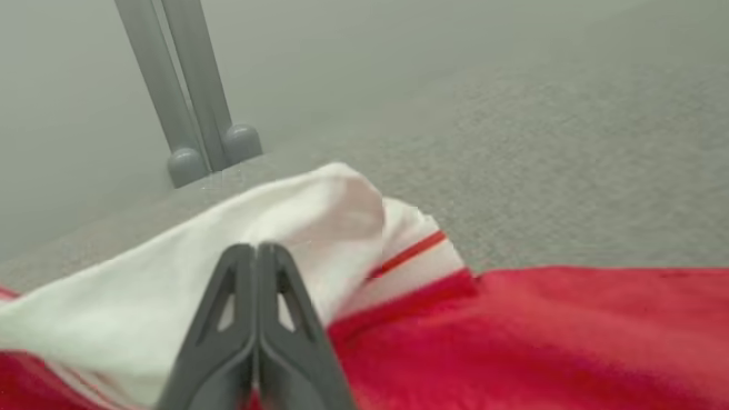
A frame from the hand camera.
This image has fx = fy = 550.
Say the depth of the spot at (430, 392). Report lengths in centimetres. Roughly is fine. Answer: 16 cm.
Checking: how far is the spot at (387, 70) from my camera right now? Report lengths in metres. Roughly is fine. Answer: 0.67 m.
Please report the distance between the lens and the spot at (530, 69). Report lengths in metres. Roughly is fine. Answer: 0.35 m.
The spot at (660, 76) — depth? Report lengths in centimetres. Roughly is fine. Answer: 32 cm.
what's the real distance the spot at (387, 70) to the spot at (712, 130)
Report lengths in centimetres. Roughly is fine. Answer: 44 cm.
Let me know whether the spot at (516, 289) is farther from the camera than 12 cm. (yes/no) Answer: Yes.
